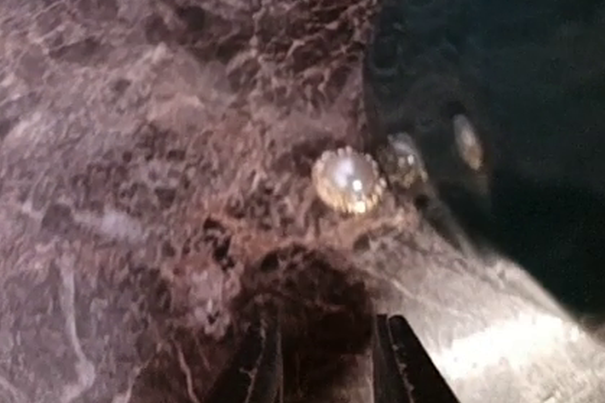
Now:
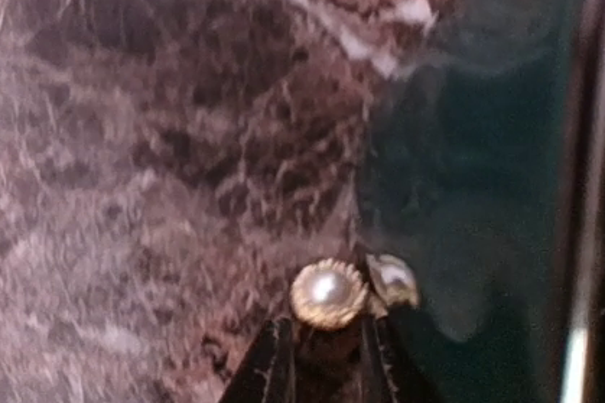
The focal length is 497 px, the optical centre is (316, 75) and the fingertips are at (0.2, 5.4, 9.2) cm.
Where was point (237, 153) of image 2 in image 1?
[250, 30]
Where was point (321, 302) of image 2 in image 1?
[341, 190]
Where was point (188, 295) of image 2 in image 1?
[193, 173]
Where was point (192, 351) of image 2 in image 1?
[193, 237]
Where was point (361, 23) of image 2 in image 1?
out of view
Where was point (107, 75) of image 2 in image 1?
out of view
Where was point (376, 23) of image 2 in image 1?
out of view
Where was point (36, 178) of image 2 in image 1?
[44, 54]
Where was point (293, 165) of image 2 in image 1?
[304, 43]
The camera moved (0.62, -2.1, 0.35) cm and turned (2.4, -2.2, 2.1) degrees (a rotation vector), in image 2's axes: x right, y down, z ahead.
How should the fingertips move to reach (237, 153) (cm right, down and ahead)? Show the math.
Same point in image 1: (250, 30)
Lens distortion: small
Corrected for the turn = (250, 30) rotated by (-2.4, 2.2, -2.1) degrees = (268, 53)
Parallax in y = 53 - 153 = -100 px
Pixels from centre = 53 - 75 = -22 px
Depth = (focal length * move down - pixels from centre * move ahead) / parallax = (497 * (-2.1) - (-22) * 0.35) / (-100) = (-1043.7 - (-7.7)) / (-100) = -1036 / (-100) = 10.4 cm
Right of the camera = (x - centre x) * depth / focal length = (237 - 316) * 10.4 / 497 = -1.7 cm
Down from the camera = (y - centre y) * depth / focal length = (153 - 75) * 10.4 / 497 = 1.6 cm
From the fingertips = (right, down, depth) - fingertips = (-1.7, 1.6, 10.4) - (0.2, 5.4, 9.2) = (-1.9, -3.8, 1.2) cm
Is that point where the fingertips would close? no
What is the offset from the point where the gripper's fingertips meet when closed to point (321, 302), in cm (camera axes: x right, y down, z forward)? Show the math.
Same point in image 1: (341, 190)
Lens distortion: too large to triangulate
Depth by eye ≈ 9.5 cm
Right of the camera ≈ 0.1 cm
Down from the camera ≈ 4.7 cm
From the fingertips = (right, down, depth) - fingertips = (0.1, 4.7, 9.5) - (0.2, 5.4, 9.2) = (-0.1, -0.7, 0.3) cm
Is that point where the fingertips would close? maybe
